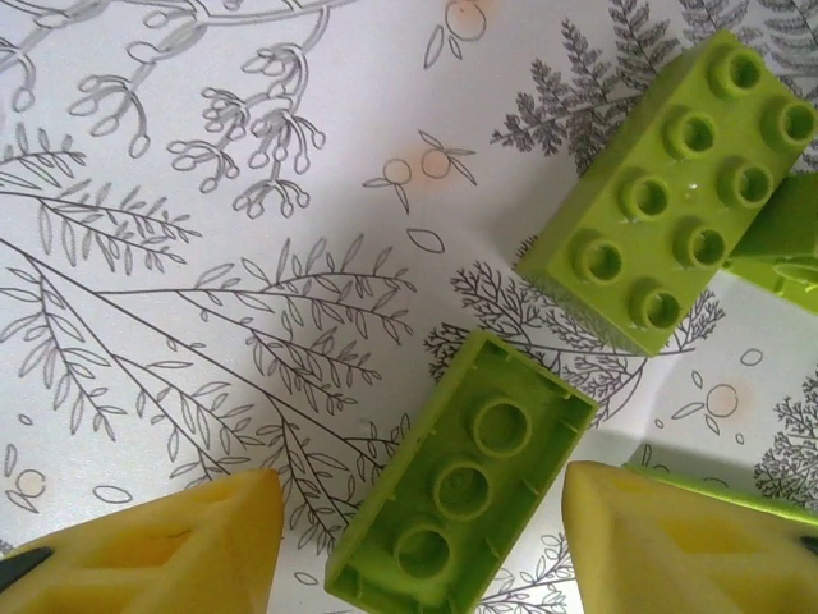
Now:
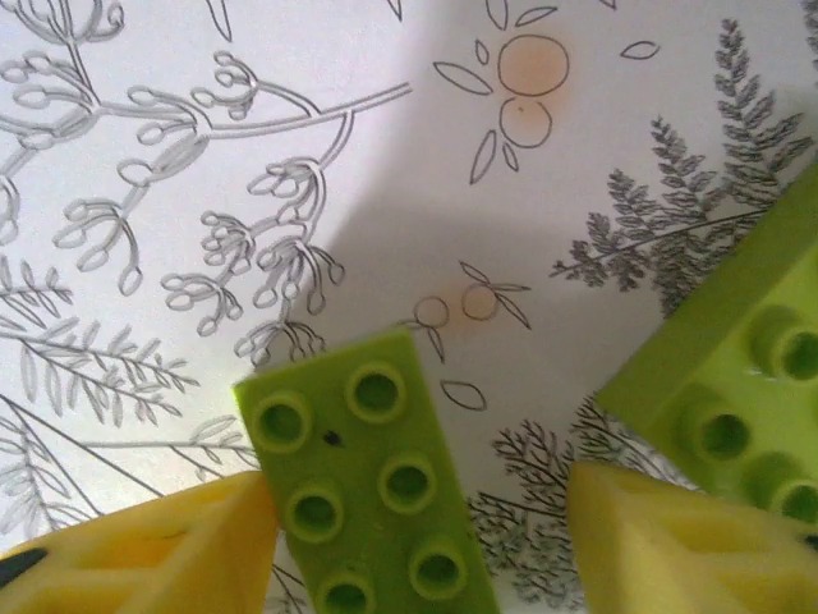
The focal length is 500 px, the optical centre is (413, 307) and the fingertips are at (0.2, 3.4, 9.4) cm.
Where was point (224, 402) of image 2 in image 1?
[224, 250]
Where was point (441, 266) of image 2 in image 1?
[403, 134]
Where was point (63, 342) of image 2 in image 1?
[77, 200]
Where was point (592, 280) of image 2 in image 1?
[522, 146]
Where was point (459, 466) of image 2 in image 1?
[425, 301]
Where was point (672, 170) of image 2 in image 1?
[579, 61]
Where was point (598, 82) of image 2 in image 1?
out of view
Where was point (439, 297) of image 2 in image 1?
[402, 159]
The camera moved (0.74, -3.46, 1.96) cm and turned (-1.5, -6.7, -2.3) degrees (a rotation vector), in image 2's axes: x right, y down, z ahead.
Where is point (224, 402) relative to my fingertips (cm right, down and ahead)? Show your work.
Match in image 1: (224, 250)
Lens distortion: small
Corrected for the turn = (224, 250) rotated by (1.5, 6.7, 2.3) degrees = (290, 233)
Parallax in y = 233 - 402 = -169 px
Pixels from centre = 233 - 307 = -74 px
Depth = (focal length * move down - pixels from centre * move ahead) / parallax = (500 * (-3.46) - (-74) * 1.96) / (-169) = (-1730 - (-145.04)) / (-169) = -1584.96 / (-169) = 9.4 cm
Right of the camera = (x - centre x) * depth / focal length = (224 - 413) * 9.4 / 500 = -3.6 cm
Down from the camera = (y - centre y) * depth / focal length = (402 - 307) * 9.4 / 500 = 1.8 cm
From the fingertips = (right, down, depth) - fingertips = (-3.6, 1.8, 9.4) - (0.2, 3.4, 9.4) = (-3.8, -1.6, 0.0) cm
Between the fingers? maybe
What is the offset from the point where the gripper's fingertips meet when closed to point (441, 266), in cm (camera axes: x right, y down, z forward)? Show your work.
Match in image 1: (403, 134)
Lens distortion: small
Corrected for the turn = (403, 134) rotated by (1.5, 6.7, 2.3) degrees = (469, 119)
Parallax in y = 119 - 266 = -147 px
Pixels from centre = 119 - 307 = -188 px
Depth = (focal length * move down - pixels from centre * move ahead) / parallax = (500 * (-3.46) - (-188) * 1.96) / (-147) = (-1730 - (-368.48)) / (-147) = -1361.52 / (-147) = 9.3 cm
Right of the camera = (x - centre x) * depth / focal length = (441 - 413) * 9.3 / 500 = 0.5 cm
Down from the camera = (y - centre y) * depth / focal length = (266 - 307) * 9.3 / 500 = -0.8 cm
From the fingertips = (right, down, depth) - fingertips = (0.5, -0.8, 9.3) - (0.2, 3.4, 9.4) = (0.3, -4.2, -0.1) cm
Between the fingers? no
